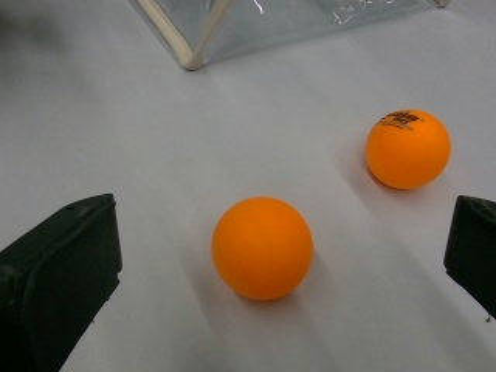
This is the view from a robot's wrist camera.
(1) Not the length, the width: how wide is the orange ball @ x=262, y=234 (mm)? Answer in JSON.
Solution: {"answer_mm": 37}
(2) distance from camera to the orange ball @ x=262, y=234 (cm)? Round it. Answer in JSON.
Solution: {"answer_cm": 12}
